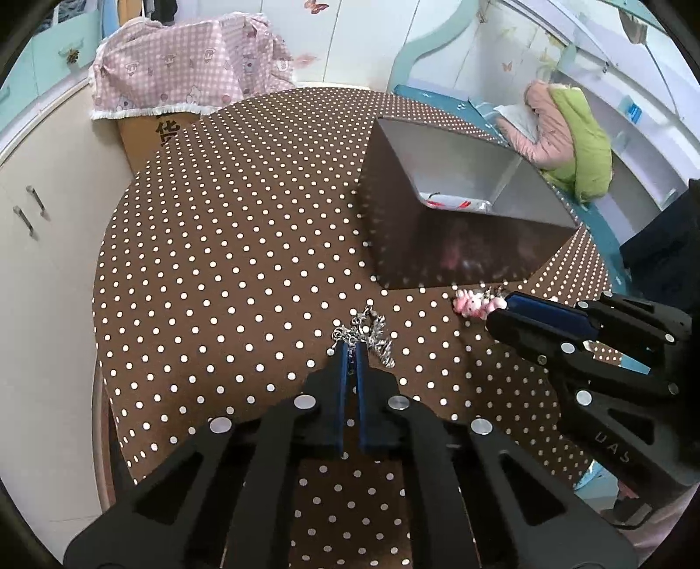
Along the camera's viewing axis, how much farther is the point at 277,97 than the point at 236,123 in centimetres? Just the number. 5.6
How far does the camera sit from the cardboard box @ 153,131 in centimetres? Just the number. 65.1
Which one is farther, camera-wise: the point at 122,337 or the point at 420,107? point at 420,107
